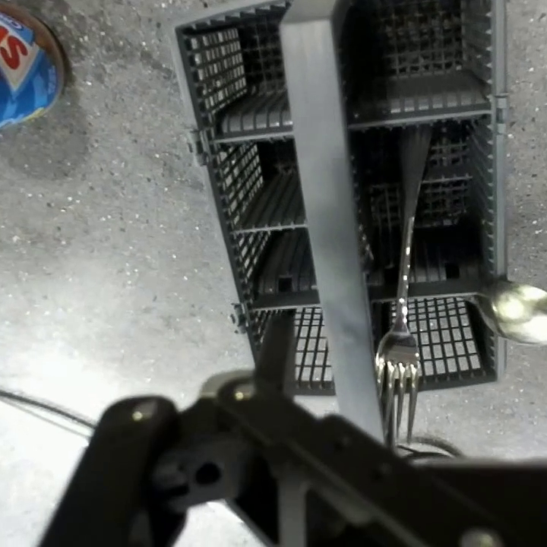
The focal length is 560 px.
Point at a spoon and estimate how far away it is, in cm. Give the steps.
Location: (528, 312)
Edges: (514, 340), (525, 284)
Apparent size = √((525 − 514)² + (340 − 284)²) = 57 px
True size ≈ 3.0 cm
Distance from the camera = focal length × true size ÷ apparent size = 560 × 3.0 ÷ 57 = 29.5 cm
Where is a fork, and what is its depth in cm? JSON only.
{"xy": [399, 350], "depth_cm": 29.3}
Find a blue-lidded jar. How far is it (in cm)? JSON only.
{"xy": [0, 69], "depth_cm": 31.7}
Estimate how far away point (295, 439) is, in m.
0.092
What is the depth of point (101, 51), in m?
0.381
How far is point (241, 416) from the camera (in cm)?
10.7
